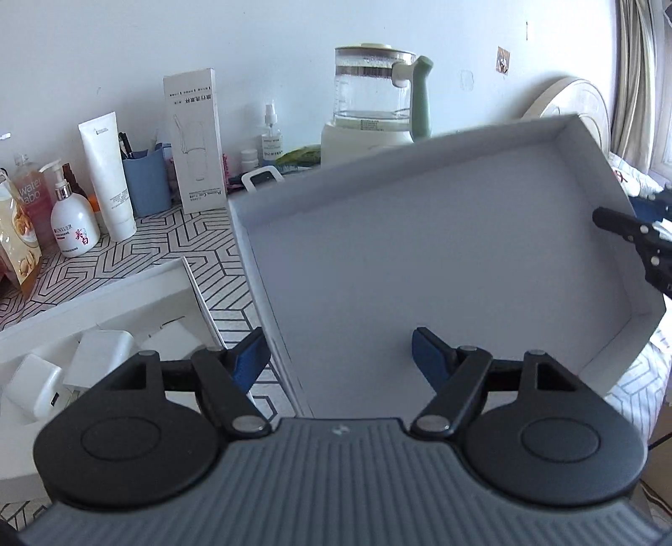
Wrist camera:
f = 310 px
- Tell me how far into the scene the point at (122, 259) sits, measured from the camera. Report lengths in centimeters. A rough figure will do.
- 35 centimeters
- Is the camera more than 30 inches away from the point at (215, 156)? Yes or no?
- no
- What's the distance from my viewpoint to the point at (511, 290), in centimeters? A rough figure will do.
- 16 centimeters
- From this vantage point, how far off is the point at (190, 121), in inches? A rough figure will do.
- 15 inches
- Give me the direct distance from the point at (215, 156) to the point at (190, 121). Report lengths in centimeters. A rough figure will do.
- 7 centimeters
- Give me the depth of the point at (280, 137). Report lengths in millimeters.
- 540 millimeters
